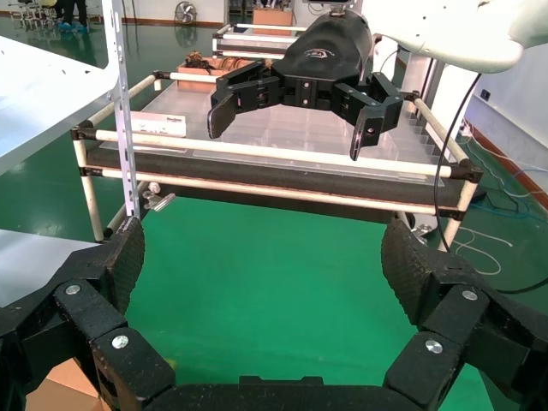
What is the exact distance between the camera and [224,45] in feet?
6.91

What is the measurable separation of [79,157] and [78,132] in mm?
68

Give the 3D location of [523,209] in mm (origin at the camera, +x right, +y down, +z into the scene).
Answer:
(1709, 28, 2682)

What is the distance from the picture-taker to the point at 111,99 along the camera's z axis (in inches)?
23.08

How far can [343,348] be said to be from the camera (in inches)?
21.25

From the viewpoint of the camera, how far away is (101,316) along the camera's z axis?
0.09 metres

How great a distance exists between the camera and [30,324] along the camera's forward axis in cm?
9.1

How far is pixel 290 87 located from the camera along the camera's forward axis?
0.32 metres

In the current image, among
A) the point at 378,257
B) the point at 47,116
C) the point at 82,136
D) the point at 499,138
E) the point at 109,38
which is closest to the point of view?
the point at 47,116

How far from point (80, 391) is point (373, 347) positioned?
38.8 cm

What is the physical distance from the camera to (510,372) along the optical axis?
101 mm

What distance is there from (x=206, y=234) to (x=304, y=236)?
0.630ft

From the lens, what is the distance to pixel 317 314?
58.3cm

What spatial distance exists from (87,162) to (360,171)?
2.442ft

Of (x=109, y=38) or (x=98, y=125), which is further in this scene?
(x=98, y=125)

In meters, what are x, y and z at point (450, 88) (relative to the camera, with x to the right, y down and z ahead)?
(0.705, -0.468, 1.550)

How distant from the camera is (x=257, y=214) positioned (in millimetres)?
788

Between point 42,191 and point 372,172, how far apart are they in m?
2.20

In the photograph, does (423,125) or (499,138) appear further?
(499,138)

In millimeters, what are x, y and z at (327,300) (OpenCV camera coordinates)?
(86, 154, 613)

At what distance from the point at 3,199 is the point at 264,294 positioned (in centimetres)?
232.2

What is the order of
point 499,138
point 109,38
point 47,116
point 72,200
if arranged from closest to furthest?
point 47,116 < point 109,38 < point 72,200 < point 499,138

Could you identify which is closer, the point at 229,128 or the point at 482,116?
the point at 229,128
